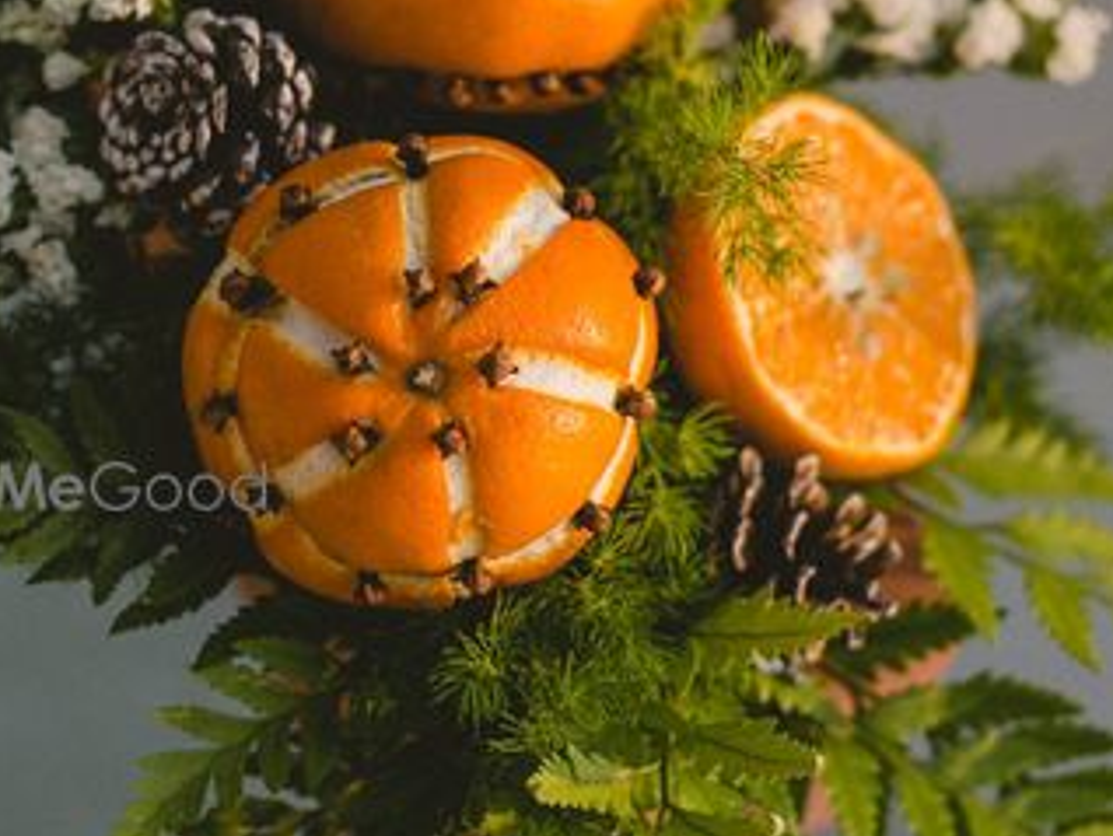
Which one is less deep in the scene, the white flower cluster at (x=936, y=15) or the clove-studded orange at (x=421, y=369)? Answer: the clove-studded orange
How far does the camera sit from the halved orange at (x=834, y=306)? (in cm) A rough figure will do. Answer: 54 cm
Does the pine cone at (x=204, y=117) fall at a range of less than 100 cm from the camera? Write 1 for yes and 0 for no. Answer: 1
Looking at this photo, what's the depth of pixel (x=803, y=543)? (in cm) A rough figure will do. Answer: 52 cm
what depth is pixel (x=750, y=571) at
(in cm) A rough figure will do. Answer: 52 cm
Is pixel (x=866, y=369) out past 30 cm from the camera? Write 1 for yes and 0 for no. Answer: 1
